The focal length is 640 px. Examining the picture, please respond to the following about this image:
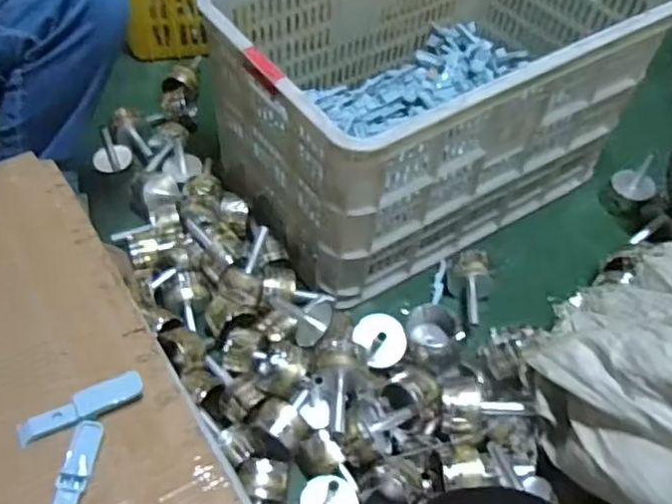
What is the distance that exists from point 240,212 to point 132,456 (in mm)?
524

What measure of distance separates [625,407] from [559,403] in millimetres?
70

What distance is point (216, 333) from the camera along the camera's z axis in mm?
833

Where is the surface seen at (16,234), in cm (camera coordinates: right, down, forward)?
(-29.9, -1.7, 57.2)

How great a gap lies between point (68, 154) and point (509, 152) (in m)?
0.568

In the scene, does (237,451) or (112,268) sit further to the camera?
(237,451)

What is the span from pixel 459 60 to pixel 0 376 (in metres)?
0.913

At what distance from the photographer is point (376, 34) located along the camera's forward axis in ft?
3.549

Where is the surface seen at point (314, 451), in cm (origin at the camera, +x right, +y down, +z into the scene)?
(-2.6, 23.1, 73.3)

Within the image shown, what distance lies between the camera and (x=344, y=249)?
814mm

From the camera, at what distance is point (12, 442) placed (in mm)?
459

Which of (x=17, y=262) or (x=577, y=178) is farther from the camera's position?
(x=577, y=178)

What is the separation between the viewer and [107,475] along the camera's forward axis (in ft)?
1.468

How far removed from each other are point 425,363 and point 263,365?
7.79 inches

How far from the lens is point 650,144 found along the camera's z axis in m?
1.145

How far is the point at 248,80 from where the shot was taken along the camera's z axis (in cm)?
81.6

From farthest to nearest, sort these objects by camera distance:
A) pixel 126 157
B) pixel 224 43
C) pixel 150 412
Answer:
pixel 126 157 > pixel 224 43 > pixel 150 412

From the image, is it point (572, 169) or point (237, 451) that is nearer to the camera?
point (237, 451)

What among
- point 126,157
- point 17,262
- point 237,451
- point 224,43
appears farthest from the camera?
point 126,157

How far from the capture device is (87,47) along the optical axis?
0.710 meters

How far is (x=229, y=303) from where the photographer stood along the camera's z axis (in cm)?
82.9

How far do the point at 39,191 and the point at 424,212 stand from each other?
475 mm

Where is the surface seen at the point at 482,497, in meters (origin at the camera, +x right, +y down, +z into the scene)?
(0.089, 0.151, 0.400)
